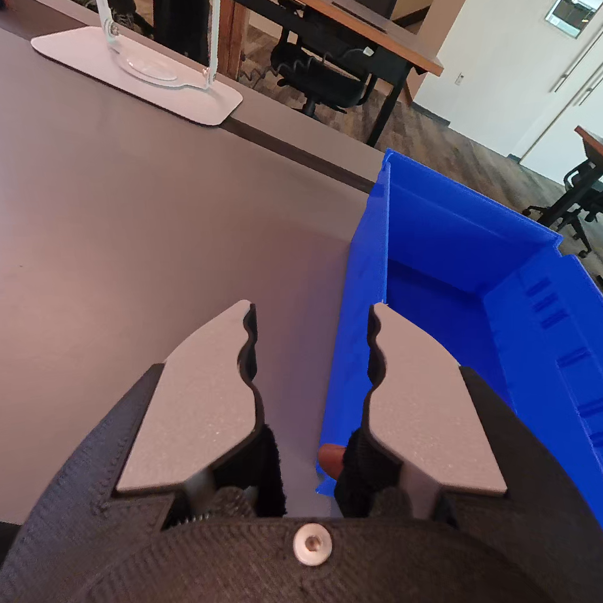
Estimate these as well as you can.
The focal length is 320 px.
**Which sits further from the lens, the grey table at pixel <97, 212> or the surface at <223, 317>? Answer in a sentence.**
In terms of distance to the camera, between the surface at <223, 317> and the grey table at pixel <97, 212> the larger belongs to the grey table at pixel <97, 212>.

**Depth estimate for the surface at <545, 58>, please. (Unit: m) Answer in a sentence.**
From the lens, the surface at <545, 58> is about 3.585 m away.

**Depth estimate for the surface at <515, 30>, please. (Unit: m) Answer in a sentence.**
The estimated depth of the surface at <515, 30> from the camera is 3.491 m.

